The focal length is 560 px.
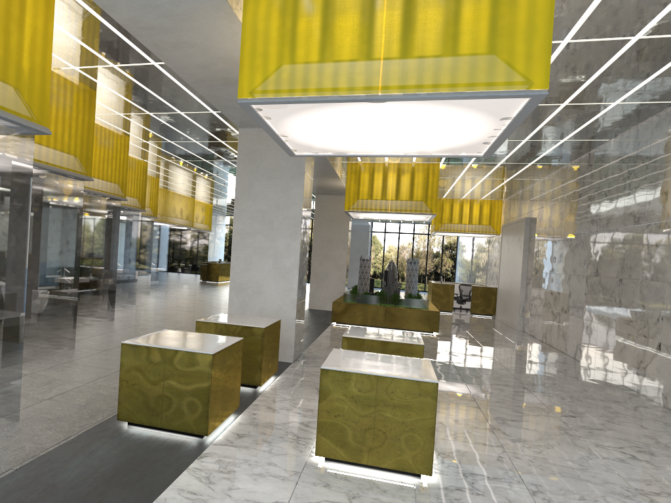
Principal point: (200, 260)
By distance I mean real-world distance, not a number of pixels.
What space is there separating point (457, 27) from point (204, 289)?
29.3 metres

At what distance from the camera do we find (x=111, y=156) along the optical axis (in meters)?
16.9

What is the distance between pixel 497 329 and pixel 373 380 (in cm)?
1913

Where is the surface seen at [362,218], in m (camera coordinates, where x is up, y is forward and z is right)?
(1.71, 22.94, 6.67)

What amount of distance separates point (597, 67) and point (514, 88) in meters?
5.53

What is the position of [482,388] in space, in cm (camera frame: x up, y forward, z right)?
(-260, 1136, 574)

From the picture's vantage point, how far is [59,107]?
37.5ft

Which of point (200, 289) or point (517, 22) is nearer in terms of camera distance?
point (517, 22)

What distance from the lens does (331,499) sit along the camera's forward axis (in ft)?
18.6

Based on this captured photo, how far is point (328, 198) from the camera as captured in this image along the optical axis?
1024 inches

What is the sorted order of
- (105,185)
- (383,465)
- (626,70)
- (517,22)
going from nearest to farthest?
(517,22) < (383,465) < (626,70) < (105,185)

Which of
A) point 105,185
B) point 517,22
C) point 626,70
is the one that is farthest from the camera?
point 105,185

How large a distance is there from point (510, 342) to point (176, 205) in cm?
2091

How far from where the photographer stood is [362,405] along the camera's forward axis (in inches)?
253

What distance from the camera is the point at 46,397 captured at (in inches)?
343

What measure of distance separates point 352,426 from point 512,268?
839 inches

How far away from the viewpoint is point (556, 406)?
1020cm

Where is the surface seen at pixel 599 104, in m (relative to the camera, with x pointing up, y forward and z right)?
(3.16, 11.34, 8.13)

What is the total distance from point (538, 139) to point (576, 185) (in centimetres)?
333

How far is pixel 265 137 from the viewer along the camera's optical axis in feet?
42.6

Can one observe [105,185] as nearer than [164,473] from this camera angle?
No

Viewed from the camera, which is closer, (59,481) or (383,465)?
(59,481)

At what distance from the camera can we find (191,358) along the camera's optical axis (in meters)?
7.12
